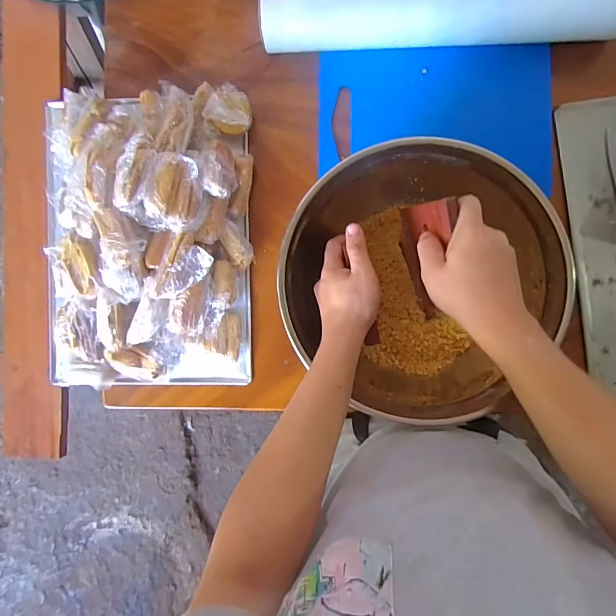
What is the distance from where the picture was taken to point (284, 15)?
51.9 centimetres

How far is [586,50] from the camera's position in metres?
0.555

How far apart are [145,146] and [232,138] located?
147 millimetres

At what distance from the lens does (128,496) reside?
137.9cm

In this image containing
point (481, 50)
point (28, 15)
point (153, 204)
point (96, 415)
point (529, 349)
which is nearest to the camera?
point (529, 349)

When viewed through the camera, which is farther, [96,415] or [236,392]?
[96,415]

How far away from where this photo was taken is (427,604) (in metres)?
0.247

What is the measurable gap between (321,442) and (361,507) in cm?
6.1

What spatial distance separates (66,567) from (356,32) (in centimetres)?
179.5

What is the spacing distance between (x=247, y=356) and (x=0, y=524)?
4.737ft

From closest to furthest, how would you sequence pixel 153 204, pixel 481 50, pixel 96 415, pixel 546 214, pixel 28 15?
pixel 546 214
pixel 153 204
pixel 481 50
pixel 28 15
pixel 96 415

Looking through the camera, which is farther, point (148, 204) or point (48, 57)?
point (48, 57)

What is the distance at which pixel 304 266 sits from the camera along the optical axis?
470mm

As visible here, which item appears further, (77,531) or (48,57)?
(77,531)

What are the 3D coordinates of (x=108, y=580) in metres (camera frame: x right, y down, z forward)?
(-0.686, 0.924, 1.372)

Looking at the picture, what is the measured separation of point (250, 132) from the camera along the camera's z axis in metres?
0.588

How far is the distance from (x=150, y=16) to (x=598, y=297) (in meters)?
0.807

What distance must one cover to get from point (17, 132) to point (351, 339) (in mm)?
637

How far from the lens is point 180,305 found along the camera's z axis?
0.535 m

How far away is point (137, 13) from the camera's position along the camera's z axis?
22.88 inches

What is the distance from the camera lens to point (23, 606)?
1361 millimetres

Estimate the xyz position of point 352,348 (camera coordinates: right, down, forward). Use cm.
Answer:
(4.3, 3.9, 39.2)

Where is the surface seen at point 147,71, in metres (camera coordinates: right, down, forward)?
(-0.274, -0.404, 0.626)
